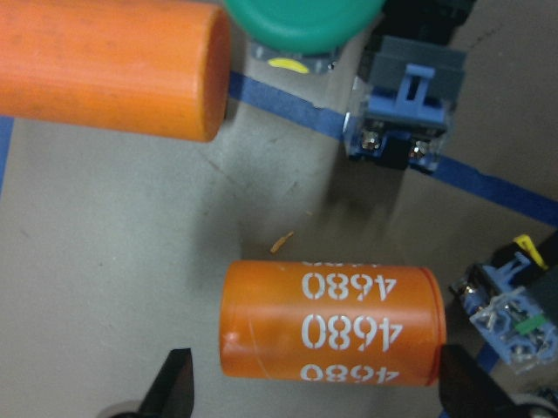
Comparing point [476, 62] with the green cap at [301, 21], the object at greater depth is point [476, 62].
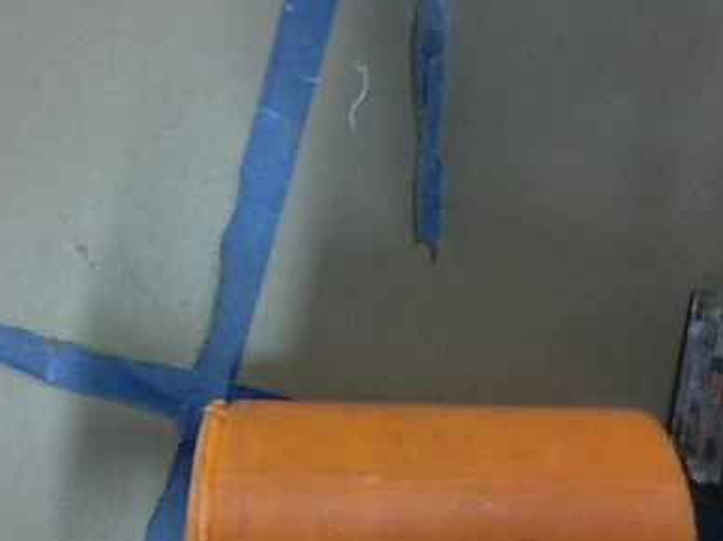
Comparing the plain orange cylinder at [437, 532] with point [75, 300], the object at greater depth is point [75, 300].
